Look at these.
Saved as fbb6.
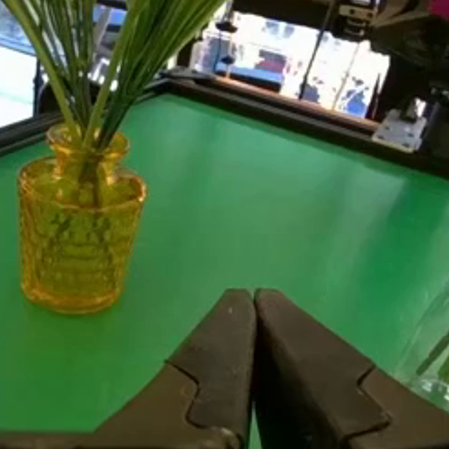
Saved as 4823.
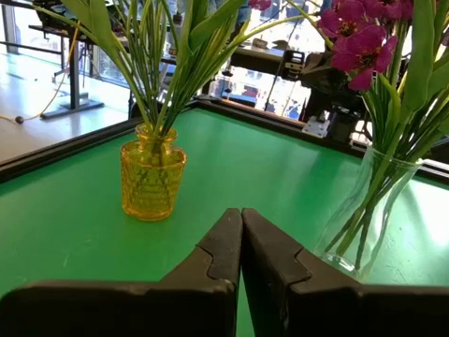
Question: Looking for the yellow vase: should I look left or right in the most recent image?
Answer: left

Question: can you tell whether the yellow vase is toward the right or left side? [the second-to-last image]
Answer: left

